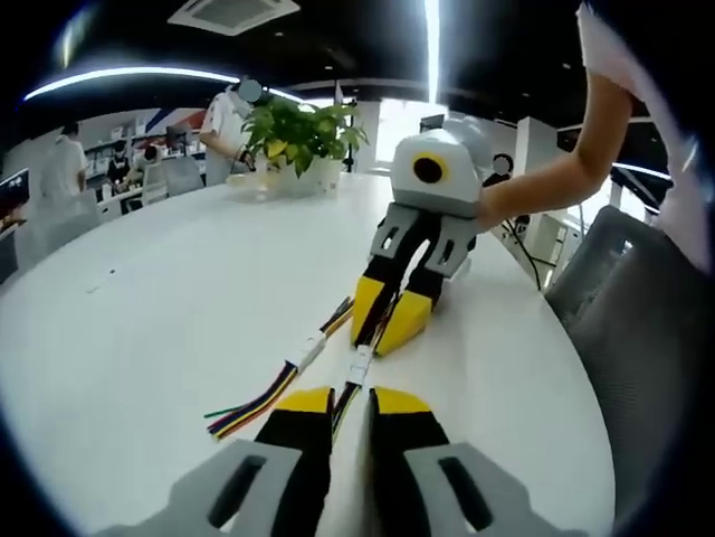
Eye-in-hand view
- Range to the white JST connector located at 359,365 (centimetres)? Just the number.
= 15
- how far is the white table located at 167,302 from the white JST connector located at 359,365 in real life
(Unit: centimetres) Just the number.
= 20
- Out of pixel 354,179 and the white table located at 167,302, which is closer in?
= white table located at 167,302
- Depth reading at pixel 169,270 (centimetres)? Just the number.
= 24
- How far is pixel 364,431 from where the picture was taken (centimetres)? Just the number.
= 11
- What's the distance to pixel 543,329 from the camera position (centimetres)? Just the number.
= 19
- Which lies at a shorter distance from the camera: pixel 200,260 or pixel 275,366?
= pixel 275,366
